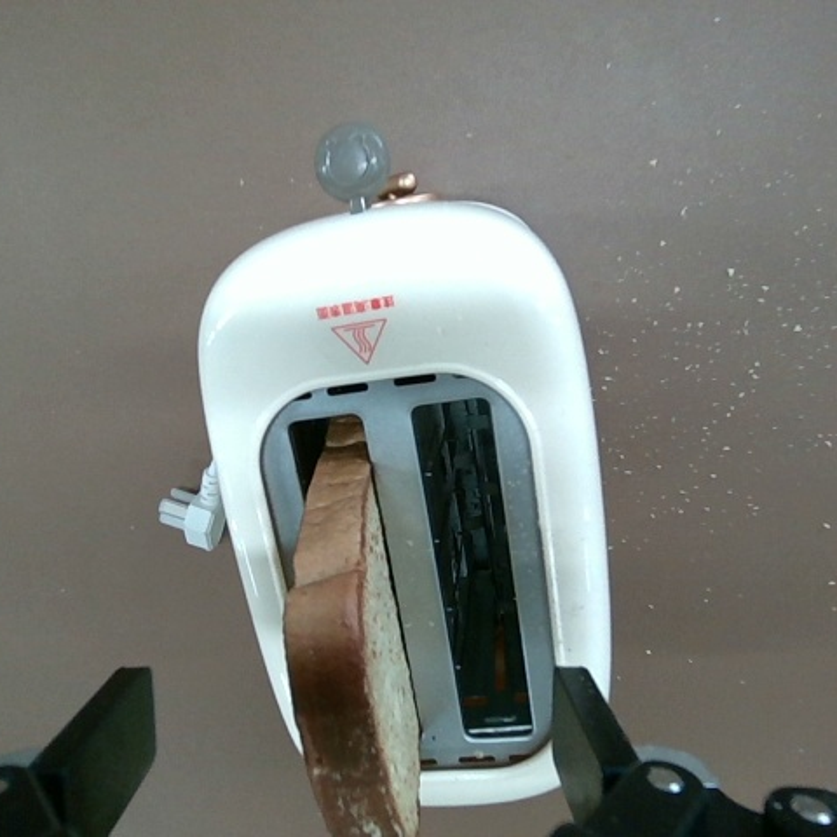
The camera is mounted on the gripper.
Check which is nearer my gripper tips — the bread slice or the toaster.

bread slice

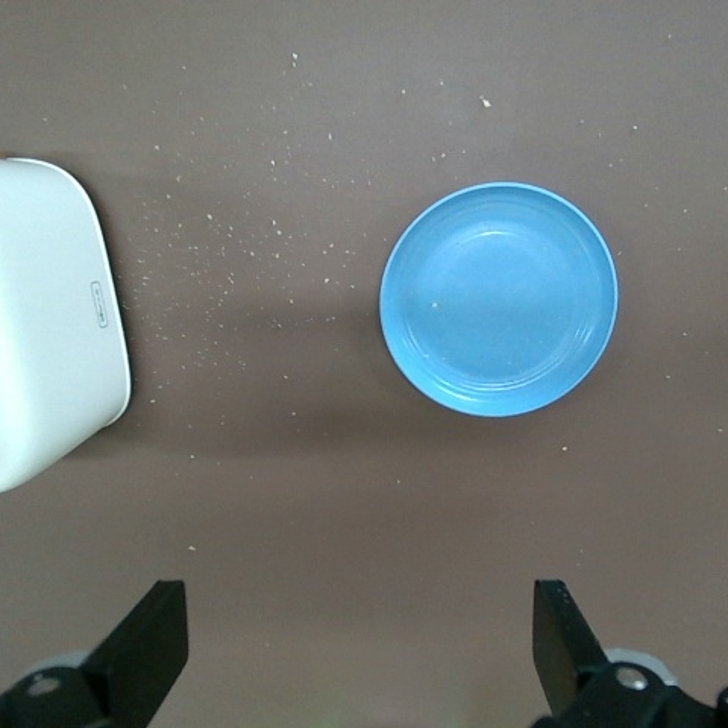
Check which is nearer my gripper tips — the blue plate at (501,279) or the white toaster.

white toaster

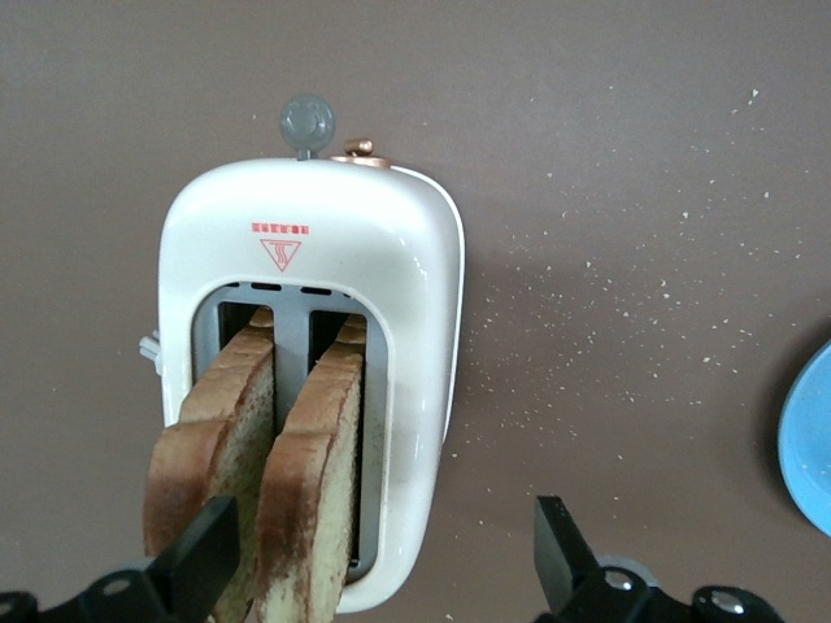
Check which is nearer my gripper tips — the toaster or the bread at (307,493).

bread

